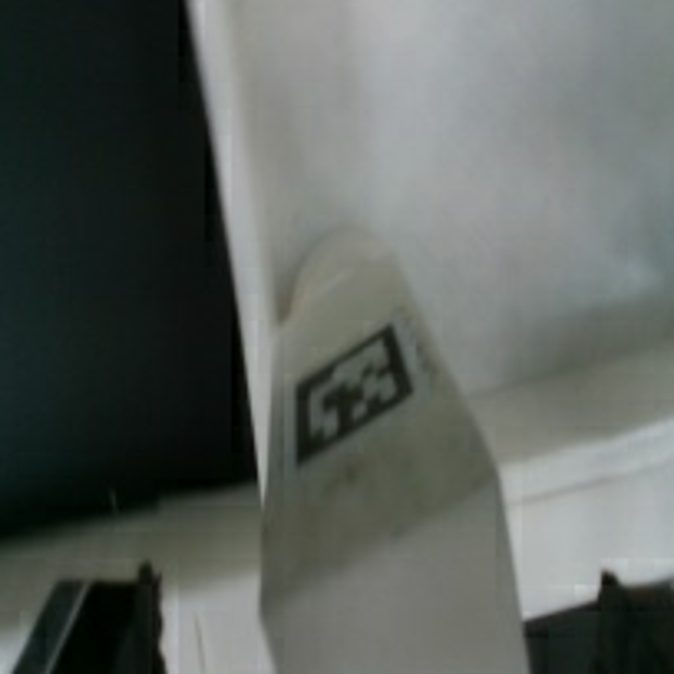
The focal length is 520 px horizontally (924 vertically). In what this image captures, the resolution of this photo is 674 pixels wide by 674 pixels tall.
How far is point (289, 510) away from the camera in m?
0.077

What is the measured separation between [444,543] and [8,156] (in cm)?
12.9

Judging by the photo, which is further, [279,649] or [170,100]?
[170,100]

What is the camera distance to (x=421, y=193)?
0.146 m

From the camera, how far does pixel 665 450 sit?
0.136 metres

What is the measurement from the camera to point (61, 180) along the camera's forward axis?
138mm

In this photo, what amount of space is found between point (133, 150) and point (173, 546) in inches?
2.41

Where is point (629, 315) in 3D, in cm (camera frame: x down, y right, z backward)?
(-0.4, 8.8, -15.8)

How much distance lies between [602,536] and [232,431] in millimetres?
103

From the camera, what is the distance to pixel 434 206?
5.80 inches

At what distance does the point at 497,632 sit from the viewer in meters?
0.067

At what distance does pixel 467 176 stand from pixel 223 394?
78mm

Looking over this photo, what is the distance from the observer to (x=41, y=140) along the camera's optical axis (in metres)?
0.136

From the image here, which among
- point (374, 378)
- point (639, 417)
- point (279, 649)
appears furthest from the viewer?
point (639, 417)

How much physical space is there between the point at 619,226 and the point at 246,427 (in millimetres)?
115

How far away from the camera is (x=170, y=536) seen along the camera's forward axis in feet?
0.485

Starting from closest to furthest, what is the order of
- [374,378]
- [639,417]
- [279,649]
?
[279,649], [374,378], [639,417]

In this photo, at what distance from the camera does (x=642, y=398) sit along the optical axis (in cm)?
14.5

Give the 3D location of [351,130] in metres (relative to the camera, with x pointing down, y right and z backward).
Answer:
(-0.031, 0.004, -0.141)

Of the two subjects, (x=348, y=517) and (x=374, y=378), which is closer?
(x=348, y=517)

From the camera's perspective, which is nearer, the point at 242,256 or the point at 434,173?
the point at 242,256

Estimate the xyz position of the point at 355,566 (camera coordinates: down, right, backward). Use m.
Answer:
(0.016, 0.002, -0.064)
